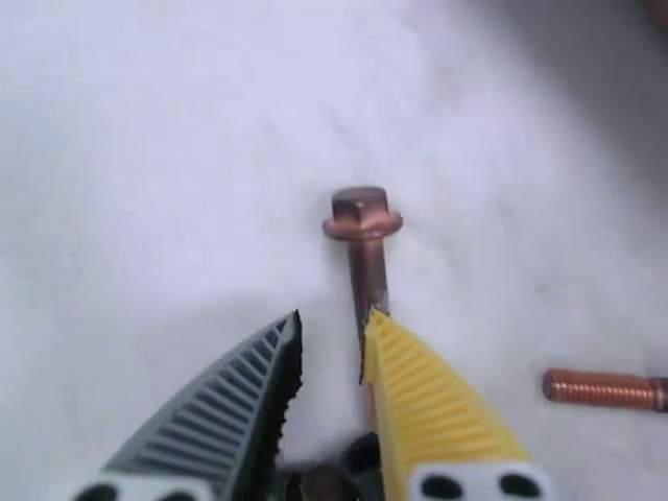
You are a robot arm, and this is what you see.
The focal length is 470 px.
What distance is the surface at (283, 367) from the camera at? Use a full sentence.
Seen from the camera, the surface at (283, 367) lies at a depth of 11.0 centimeters.
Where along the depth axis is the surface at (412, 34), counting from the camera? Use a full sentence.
The camera is separated from the surface at (412, 34) by 11.5 centimeters.
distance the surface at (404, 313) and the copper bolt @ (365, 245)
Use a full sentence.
The segment joining the surface at (404, 313) and the copper bolt @ (365, 245) has a length of 2.6 centimeters.
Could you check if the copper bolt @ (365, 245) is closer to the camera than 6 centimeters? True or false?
false
